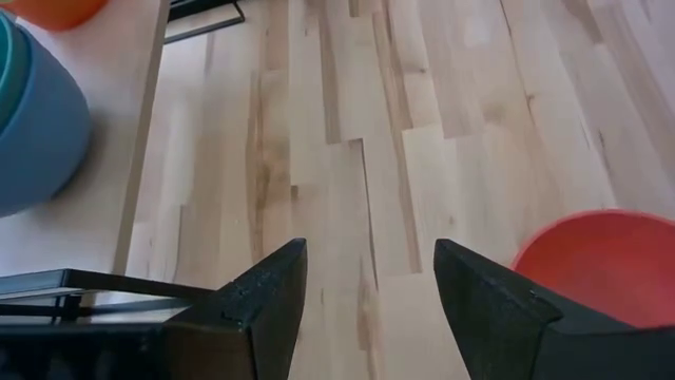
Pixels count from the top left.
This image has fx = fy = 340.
- Find a blue bowl. Give the pixel, then the depth in centimeters. (Use 'N/A' if it's out of view.)
= (32, 127), 22.0 cm
- Tell me the distance between the camera and the spot at pixel (514, 276). Report lengths in centimeters.
= 7.8
- Give the depth of the spot at pixel (45, 124) relative to the camera. Report lengths in centimeters.
= 22.8
